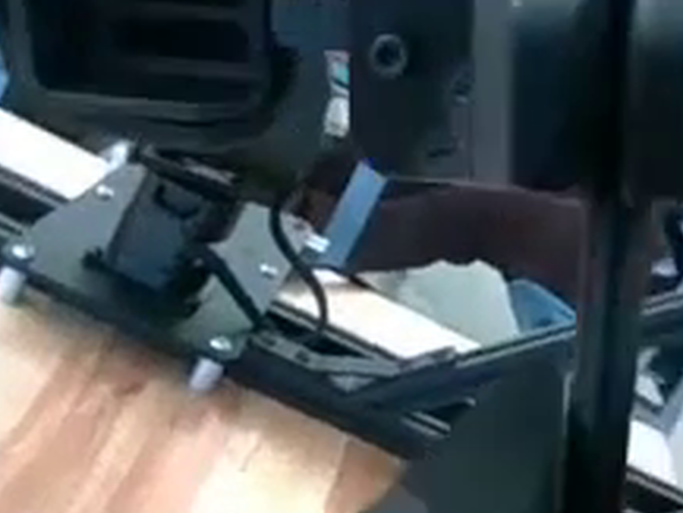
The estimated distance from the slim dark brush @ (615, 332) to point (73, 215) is 54 centimetres.
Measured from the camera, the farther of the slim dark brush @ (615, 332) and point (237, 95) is point (237, 95).
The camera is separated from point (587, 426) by 9 centimetres.
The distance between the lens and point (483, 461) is 8 centimetres.
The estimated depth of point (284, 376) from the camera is 57 centimetres.
